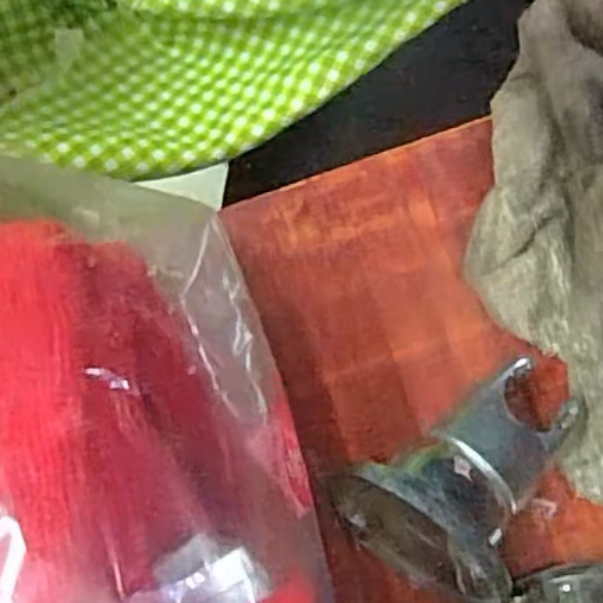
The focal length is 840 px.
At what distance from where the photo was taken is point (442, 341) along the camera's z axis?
0.297 meters

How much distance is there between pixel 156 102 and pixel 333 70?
92mm

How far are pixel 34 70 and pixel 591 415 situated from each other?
304 millimetres

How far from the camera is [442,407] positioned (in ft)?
0.956

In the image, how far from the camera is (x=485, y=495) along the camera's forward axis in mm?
250

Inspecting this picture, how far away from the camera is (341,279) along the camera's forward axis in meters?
0.306

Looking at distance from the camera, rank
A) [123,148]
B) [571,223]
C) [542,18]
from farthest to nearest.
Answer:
1. [123,148]
2. [542,18]
3. [571,223]

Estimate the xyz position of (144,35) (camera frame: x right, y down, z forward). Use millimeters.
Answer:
(-80, -138, 443)

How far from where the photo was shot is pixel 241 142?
0.407m

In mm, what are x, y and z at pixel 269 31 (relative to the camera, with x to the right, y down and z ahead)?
(-15, -137, 429)

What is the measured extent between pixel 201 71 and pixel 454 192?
185mm

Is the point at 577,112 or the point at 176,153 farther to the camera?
the point at 176,153

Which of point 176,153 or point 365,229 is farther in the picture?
point 176,153

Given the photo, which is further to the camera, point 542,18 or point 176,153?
point 176,153

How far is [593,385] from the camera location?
26.7cm

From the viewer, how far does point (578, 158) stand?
27.9 centimetres

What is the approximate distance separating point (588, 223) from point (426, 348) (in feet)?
0.233

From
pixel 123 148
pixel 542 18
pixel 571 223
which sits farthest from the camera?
pixel 123 148

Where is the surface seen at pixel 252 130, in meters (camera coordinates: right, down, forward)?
(-0.022, -0.083, 0.407)

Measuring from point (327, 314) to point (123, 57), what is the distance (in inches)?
8.44

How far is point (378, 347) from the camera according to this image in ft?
0.983

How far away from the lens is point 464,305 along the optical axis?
0.980 feet
